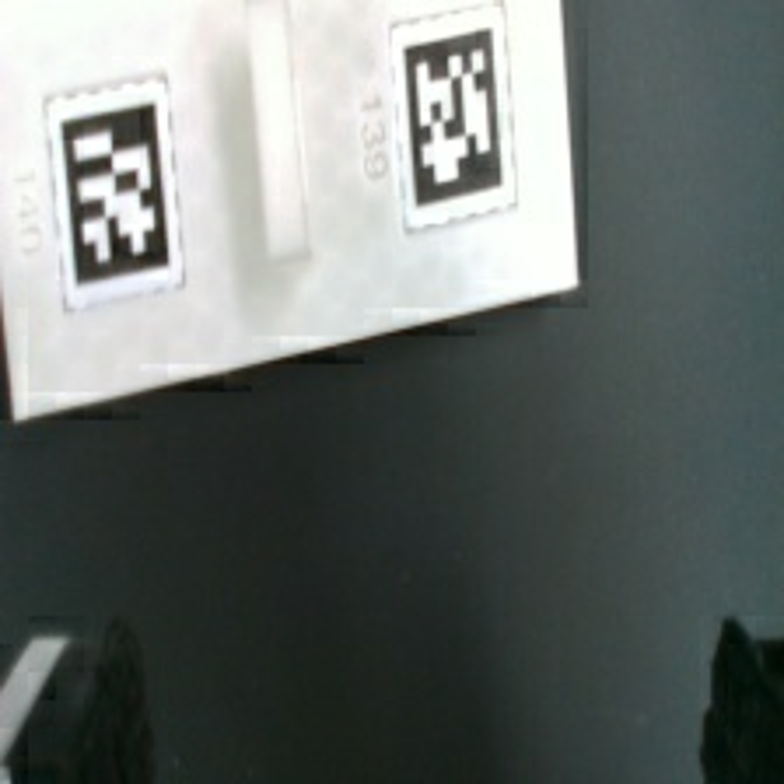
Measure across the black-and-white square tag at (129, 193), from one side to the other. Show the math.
True size ≈ 2.4 cm
Edge pixels: (58, 200), (173, 190)
Size in pixels = √((173 − 58)² + (200 − 190)²) = 115 px
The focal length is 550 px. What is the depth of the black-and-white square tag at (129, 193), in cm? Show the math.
Depth = focal length × true size / size in pixels = 550 × 2.4 / 115 = 11.5 cm
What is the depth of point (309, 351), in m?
0.134
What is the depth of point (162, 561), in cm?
13.4
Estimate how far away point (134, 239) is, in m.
0.118
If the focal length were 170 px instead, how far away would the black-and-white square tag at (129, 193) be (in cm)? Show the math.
Depth = focal length × true size / size in pixels = 170 × 2.4 / 115 = 3.5 cm
